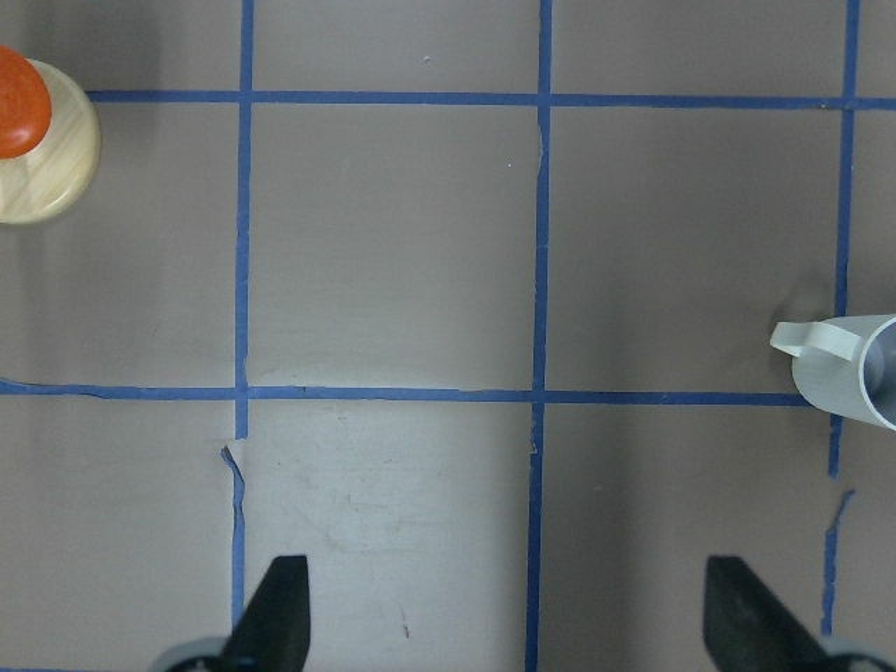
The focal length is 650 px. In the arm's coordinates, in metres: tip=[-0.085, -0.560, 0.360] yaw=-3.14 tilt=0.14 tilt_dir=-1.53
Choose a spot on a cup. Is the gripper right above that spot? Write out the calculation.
Cup: at (844, 356)
Going straight down, the gripper lands at: (474, 421)
Error right in the image: about 0.247 m
Error up in the image: about 0.048 m
Image right, in the arm's axes = (cos(yaw), sin(yaw)) = (cos(-3.14), sin(-3.14)) = (-1.000, -0.002)
Image up, in the arm's axes = (-sin(yaw), cos(yaw)) = (0.002, -1.000)
Move = error right * image right + error up * image up = 0.247 * (-1.000, -0.002) + 0.048 * (0.002, -1.000) = (-0.247, -0.048) m
New position = tip + move = (-0.085, -0.560) + (-0.247, -0.048) = (-0.332, -0.608) m
Distance to move = sqrt((-0.247)^2 + (-0.048)^2) = 0.252 m
Lined up (within 0.02 m)? 0.252 >= 0.02, so no
